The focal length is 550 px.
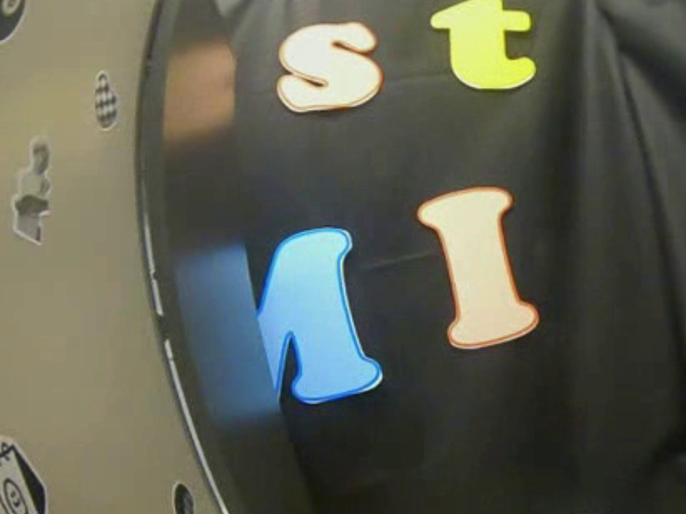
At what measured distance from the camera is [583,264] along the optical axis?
2.820ft

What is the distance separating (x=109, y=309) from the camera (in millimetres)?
318

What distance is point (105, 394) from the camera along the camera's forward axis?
0.935ft

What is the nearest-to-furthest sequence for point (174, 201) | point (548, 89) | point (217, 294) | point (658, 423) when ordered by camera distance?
1. point (174, 201)
2. point (217, 294)
3. point (658, 423)
4. point (548, 89)

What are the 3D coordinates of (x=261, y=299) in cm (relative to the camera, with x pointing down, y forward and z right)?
(7.0, 85.4, -13.2)

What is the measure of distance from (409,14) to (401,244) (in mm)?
557

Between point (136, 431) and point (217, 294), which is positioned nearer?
point (136, 431)

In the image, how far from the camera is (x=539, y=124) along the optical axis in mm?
938

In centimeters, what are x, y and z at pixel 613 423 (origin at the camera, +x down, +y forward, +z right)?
(32.8, 80.3, 46.9)

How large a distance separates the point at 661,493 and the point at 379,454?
1.770 ft

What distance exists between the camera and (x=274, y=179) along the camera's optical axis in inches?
35.20

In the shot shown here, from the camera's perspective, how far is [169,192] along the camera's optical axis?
1.356ft

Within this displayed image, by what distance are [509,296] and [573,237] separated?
0.544 feet

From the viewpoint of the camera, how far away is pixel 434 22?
3.283 ft

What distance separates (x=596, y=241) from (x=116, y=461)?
2.720ft

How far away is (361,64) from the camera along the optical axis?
97.1cm

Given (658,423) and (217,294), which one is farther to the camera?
(658,423)

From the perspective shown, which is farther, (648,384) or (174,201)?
(648,384)

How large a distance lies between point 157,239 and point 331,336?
1.662ft

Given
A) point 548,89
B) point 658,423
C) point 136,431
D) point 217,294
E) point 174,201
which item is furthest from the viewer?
point 548,89

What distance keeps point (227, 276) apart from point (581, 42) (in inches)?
33.39

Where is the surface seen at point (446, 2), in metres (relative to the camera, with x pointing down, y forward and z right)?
(-0.618, 1.012, 0.146)

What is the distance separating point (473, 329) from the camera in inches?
34.56
